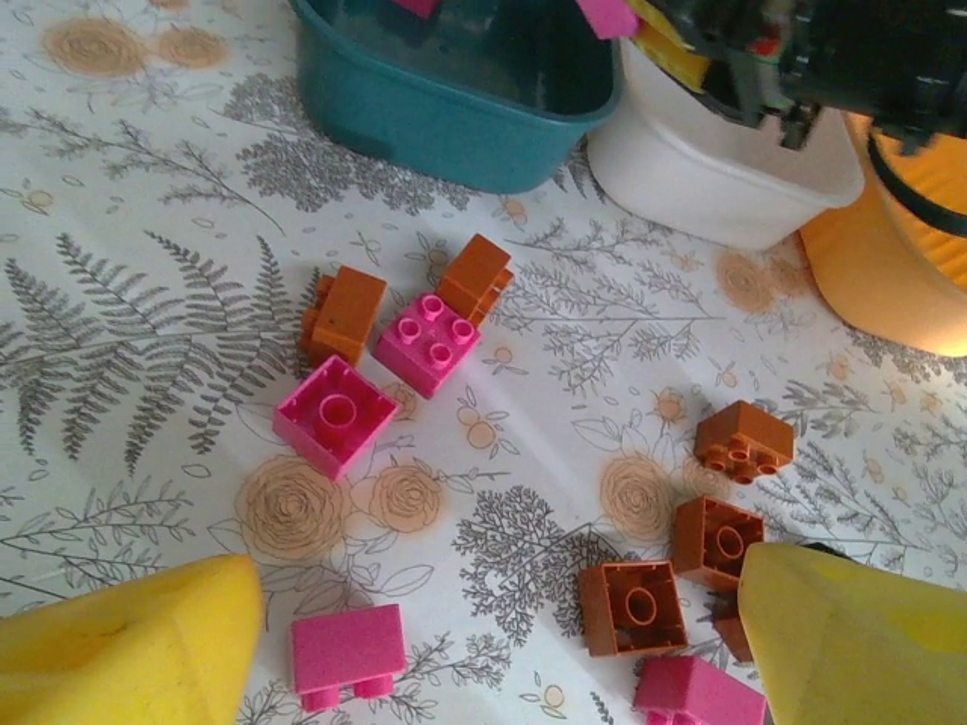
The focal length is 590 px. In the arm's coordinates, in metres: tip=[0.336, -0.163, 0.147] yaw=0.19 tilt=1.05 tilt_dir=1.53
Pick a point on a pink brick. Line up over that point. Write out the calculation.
Pink brick: pixel (351, 648)
Where the gripper would land: (378, 644)
Error right in the image ≈ -0.007 m
Error up in the image ≈ -0.002 m
Image right, in the arm's axes = (cos(yaw), sin(yaw)) = (cos(0.19), sin(0.19)) = (0.982, 0.189)
Image up, in the arm's axes = (-sin(yaw), cos(yaw)) = (-0.189, 0.982)
Move = error right × image right + error up × image up = -0.007 × (0.982, 0.189) + (-0.002) × (-0.189, 0.982) = (-0.006, -0.003) m
Target = tip + move = (0.336, -0.163) + (-0.006, -0.003) = (0.330, -0.166) m
Distance to move = √((-0.006)² + (-0.003)²) = 0.007 m
Lined up already (within 0.02 m)? 0.007 < 0.02, so yes
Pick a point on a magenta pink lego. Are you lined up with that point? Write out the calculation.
Magenta pink lego: pixel (425, 346)
Where the gripper would land: (378, 644)
Error right in the image ≈ 0.010 m
Error up in the image ≈ 0.112 m
Image right, in the arm's axes = (cos(yaw), sin(yaw)) = (cos(0.19), sin(0.19)) = (0.982, 0.189)
Image up, in the arm's axes = (-sin(yaw), cos(yaw)) = (-0.189, 0.982)
Move = error right × image right + error up × image up = 0.010 × (0.982, 0.189) + 0.112 × (-0.189, 0.982) = (-0.011, 0.112) m
Target = tip + move = (0.336, -0.163) + (-0.011, 0.112) = (0.325, -0.051) m
Distance to move = √((-0.011)² + 0.112²) = 0.113 m
Lined up (within 0.02 m)? 0.113 ≥ 0.02, so no
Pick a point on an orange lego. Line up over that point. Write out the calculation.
Orange lego: pixel (744, 441)
Where the gripper would land: (378, 644)
Error right in the image ≈ 0.157 m
Error up in the image ≈ 0.088 m
Image right, in the arm's axes = (cos(yaw), sin(yaw)) = (cos(0.19), sin(0.19)) = (0.982, 0.189)
Image up, in the arm's axes = (-sin(yaw), cos(yaw)) = (-0.189, 0.982)
Move = error right × image right + error up × image up = 0.157 × (0.982, 0.189) + 0.088 × (-0.189, 0.982) = (0.138, 0.116) m
Target = tip + move = (0.336, -0.163) + (0.138, 0.116) = (0.474, -0.047) m
Distance to move = √(0.138² + 0.116²) = 0.180 m
Lined up already (within 0.02 m)? 0.180 ≥ 0.02, so no
